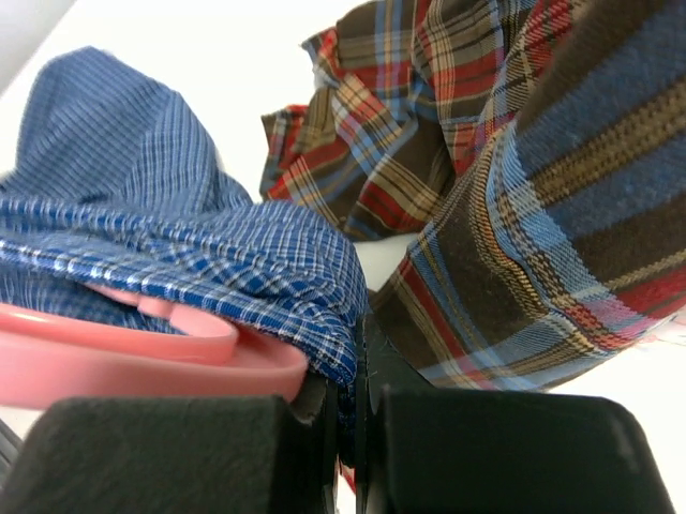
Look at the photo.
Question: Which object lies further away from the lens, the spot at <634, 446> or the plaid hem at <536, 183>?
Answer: plaid hem at <536, 183>

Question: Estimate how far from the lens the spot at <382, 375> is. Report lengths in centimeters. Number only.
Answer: 9.0

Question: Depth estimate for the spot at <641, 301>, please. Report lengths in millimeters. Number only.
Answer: 79

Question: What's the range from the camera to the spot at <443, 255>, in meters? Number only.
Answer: 0.146

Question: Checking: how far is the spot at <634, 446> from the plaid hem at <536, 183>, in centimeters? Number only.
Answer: 5.6

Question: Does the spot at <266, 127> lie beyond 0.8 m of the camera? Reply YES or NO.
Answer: NO

